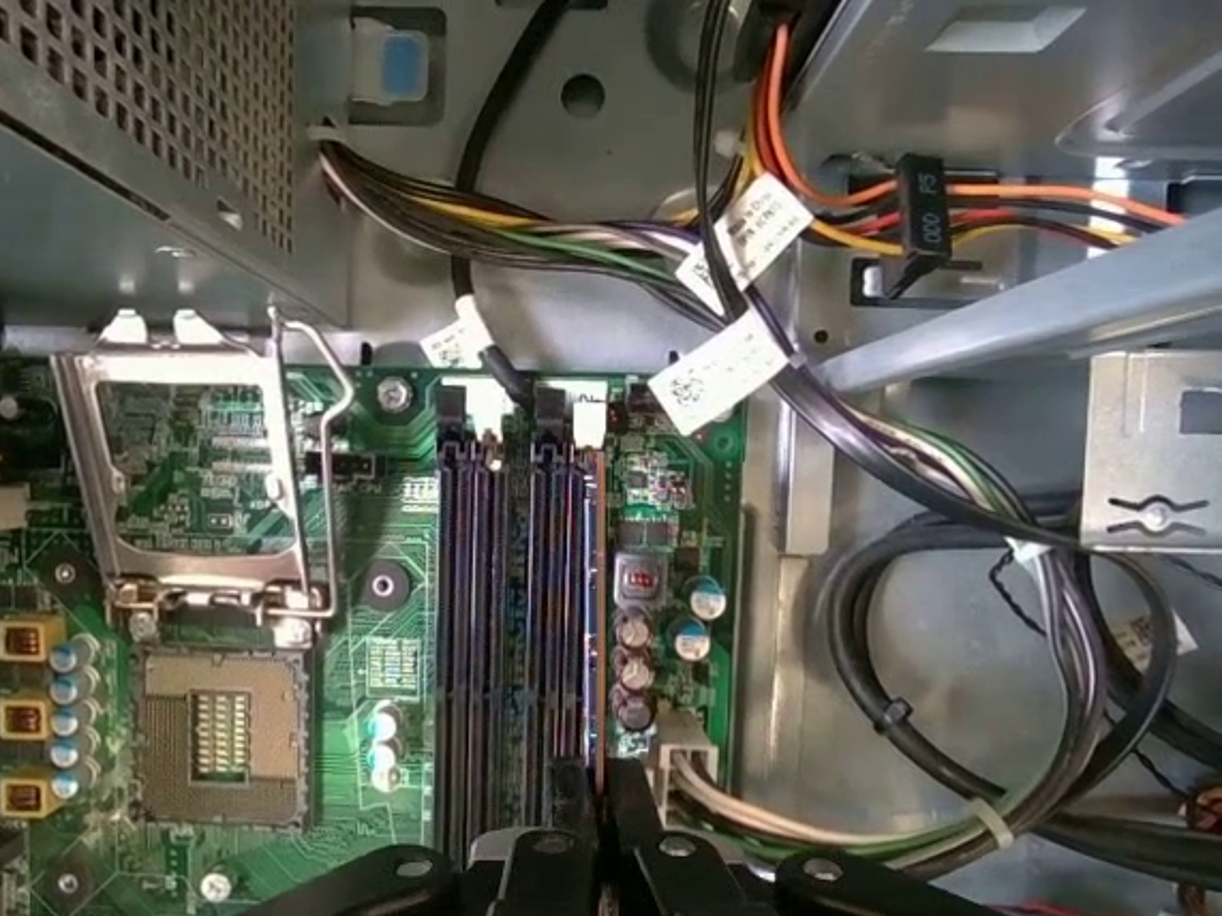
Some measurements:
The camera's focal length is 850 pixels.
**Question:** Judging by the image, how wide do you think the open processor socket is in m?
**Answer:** 0.038 m

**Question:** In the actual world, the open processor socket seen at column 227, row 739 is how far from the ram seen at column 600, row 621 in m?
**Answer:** 0.092 m

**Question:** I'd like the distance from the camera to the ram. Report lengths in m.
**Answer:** 0.187 m

